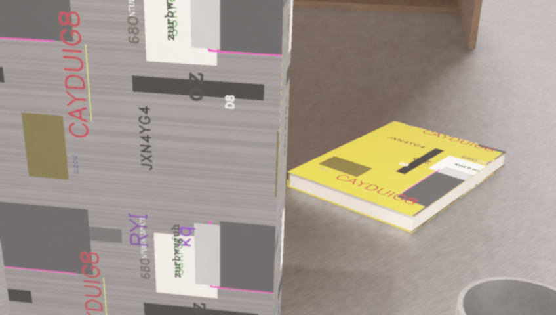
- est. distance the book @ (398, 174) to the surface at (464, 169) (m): 0.081
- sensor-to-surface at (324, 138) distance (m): 0.907
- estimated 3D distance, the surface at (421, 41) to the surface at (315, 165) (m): 0.777
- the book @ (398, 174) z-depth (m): 0.761
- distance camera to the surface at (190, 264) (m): 0.471
